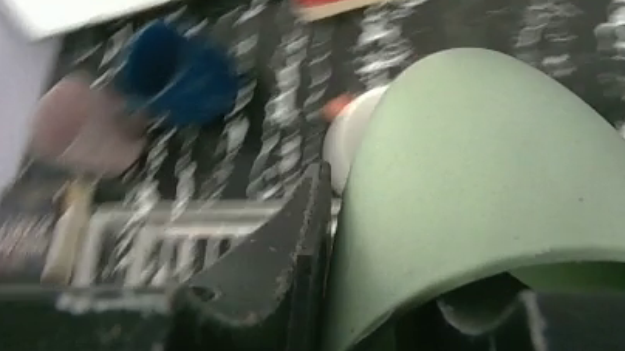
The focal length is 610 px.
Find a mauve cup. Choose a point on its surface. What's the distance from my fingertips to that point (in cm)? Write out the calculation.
Where the fingertips would meet: at (360, 189), depth ≈ 14.9 cm
Mauve cup: at (85, 130), depth ≈ 59.9 cm
Forward = object depth - fingertip depth = 59.9 - 14.9 = 45.0 cm
Right of the fingertips ≈ -27.8 cm
Down from the fingertips ≈ 0.1 cm
Distance = √(forward² + right² + down²) = √(45.0² + (-27.8)² + 0.1²) = 52.9 cm
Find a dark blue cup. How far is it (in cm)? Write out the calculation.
Pixel: (178, 79)
Edges: (126, 58), (235, 97)
Size in the image = √((235 - 126)² + (97 - 58)²) = 116 px
True size ≈ 11.4 cm
Depth = focal length · true size / size in the image = 610 · 11.4 / 116 = 59.9 cm
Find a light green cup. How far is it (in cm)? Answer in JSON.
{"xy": [488, 173], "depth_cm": 9.3}
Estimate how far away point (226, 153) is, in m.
0.61
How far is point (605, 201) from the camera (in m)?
0.08
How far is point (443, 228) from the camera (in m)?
0.09
